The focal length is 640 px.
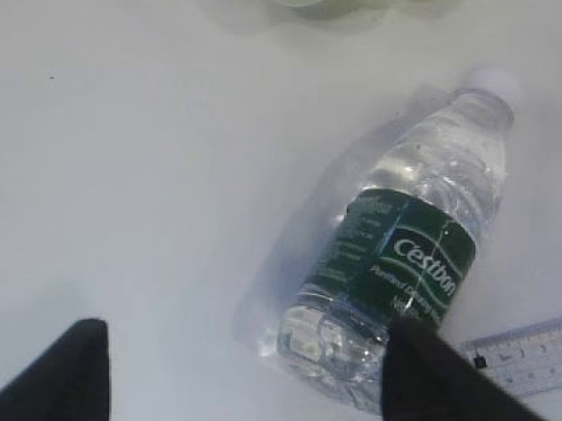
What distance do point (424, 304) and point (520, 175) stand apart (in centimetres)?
12.2

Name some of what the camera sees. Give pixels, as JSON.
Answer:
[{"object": "water bottle", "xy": [405, 255]}]

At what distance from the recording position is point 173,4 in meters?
0.39

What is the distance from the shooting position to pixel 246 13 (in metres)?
0.39

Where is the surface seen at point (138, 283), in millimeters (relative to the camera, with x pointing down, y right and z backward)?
(38, -73, -326)

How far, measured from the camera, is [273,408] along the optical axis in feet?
1.01

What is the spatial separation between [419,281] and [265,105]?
5.76 inches

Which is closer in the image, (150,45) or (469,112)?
(469,112)

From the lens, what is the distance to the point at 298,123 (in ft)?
1.20

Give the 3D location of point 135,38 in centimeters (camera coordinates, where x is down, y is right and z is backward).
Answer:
(-10.4, -8.8, -38.3)

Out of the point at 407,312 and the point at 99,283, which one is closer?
the point at 407,312

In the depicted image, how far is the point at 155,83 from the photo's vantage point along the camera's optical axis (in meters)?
0.37

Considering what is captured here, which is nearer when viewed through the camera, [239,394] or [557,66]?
[239,394]

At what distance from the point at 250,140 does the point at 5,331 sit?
161 millimetres

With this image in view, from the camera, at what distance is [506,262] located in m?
0.34

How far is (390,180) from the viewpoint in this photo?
29.8cm

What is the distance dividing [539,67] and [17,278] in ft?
1.02

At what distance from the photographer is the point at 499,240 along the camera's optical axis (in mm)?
342
